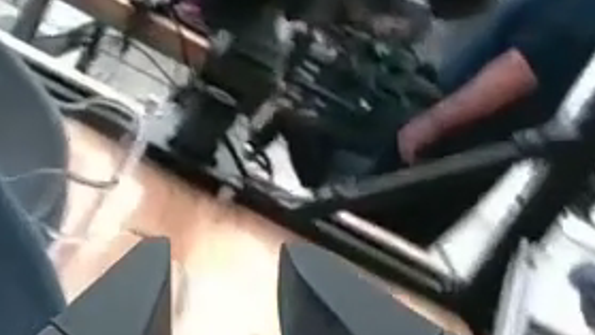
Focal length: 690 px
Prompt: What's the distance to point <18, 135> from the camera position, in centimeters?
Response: 43.5

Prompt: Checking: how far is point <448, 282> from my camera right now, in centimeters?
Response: 86.8

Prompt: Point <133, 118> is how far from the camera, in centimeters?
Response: 81.5

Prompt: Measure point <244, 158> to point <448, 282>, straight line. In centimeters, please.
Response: 28.4

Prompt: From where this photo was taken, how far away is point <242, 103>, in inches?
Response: 30.4

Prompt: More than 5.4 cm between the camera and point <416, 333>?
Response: Yes

